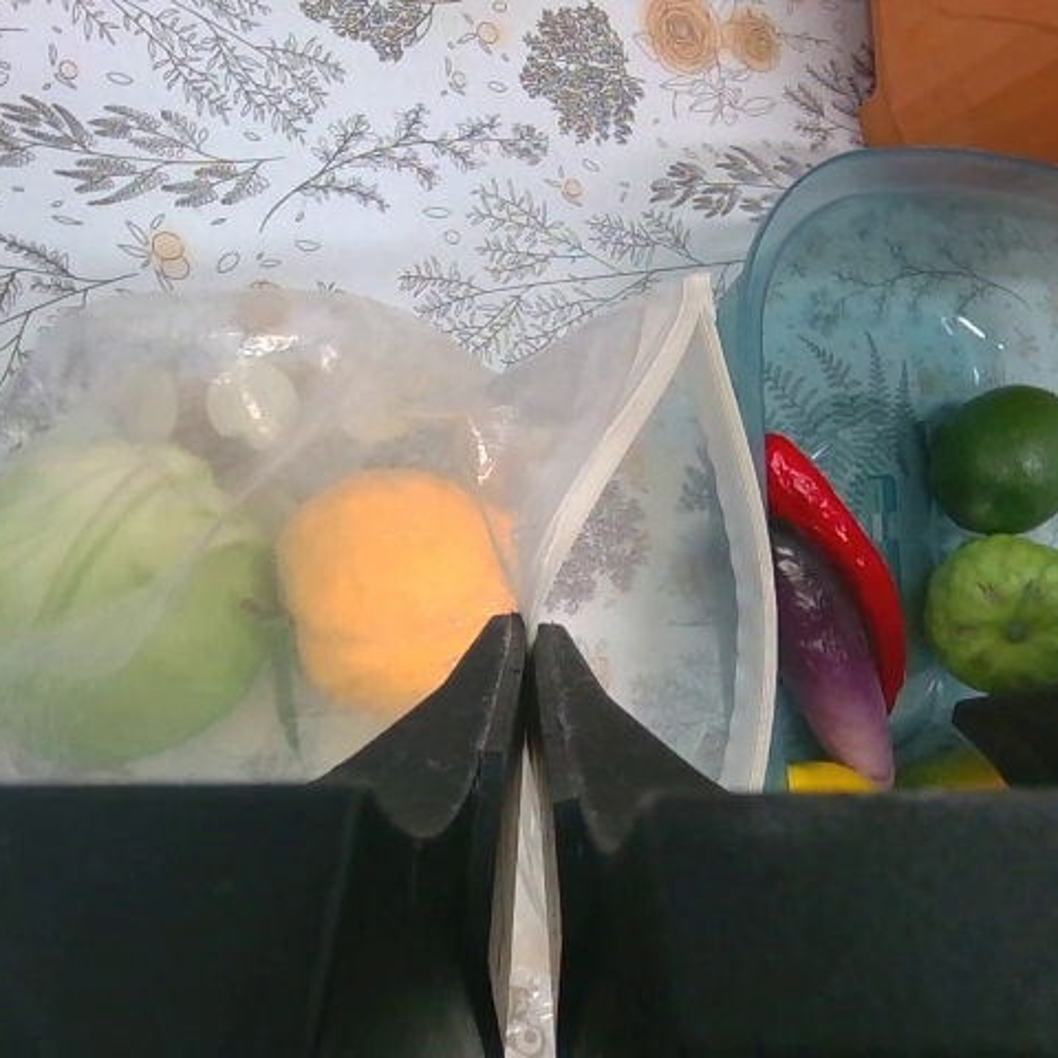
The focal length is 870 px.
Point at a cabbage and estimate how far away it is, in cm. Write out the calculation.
Location: (95, 600)
Edge pixels: (29, 750), (180, 448)
Size in the image = √((180 - 29)² + (750 - 448)²) = 338 px
Physical size ≈ 9.6 cm
Distance from the camera = focal length · physical size / size in the image = 870 · 9.6 / 338 = 24.7 cm
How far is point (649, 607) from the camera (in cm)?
38.9
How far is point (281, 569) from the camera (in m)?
0.252
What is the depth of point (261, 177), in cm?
32.7
